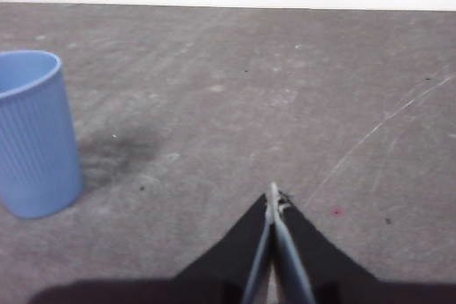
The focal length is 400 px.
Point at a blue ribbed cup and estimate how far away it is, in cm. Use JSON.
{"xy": [31, 169], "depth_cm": 27.6}
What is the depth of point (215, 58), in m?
0.551
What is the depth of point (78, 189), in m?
0.318
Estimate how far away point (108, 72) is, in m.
0.523
